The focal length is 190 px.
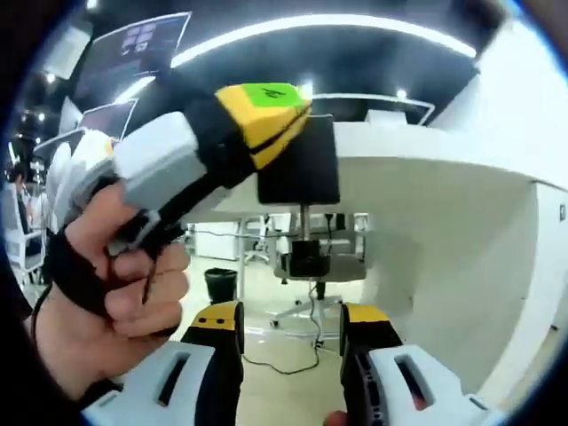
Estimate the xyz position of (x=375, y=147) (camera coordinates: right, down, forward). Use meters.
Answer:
(0.051, -0.040, 0.103)

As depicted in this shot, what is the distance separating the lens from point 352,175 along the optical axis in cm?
14.7

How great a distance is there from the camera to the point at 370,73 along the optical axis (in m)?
2.115

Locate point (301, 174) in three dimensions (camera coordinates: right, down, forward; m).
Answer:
(0.005, -0.022, 0.107)

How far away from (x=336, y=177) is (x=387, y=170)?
57 millimetres

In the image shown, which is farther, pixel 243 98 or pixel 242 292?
pixel 242 292

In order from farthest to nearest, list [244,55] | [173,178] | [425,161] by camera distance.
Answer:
[244,55] → [425,161] → [173,178]

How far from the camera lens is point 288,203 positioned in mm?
109

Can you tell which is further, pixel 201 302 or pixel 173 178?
pixel 201 302

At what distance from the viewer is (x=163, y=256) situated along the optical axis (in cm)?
8.6

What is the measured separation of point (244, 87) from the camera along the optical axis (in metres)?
0.068

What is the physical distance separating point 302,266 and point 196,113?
0.347ft

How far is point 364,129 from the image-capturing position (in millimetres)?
104

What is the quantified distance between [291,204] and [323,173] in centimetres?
2.7

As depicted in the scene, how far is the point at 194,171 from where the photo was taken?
0.068 m

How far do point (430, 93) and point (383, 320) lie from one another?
12.625 feet

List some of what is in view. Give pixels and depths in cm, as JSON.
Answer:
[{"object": "fixture", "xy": [300, 163], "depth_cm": 10.7}]

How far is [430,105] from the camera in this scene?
7.875 feet
